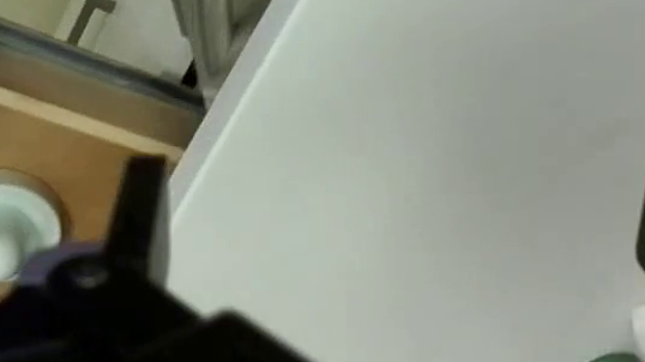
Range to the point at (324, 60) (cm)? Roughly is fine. 53
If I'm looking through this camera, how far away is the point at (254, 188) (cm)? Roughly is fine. 58
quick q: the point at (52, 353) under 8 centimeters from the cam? No
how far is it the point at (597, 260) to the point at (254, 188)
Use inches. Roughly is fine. 11
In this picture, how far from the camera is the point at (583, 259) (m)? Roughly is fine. 0.70
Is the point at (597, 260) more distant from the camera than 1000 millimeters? No
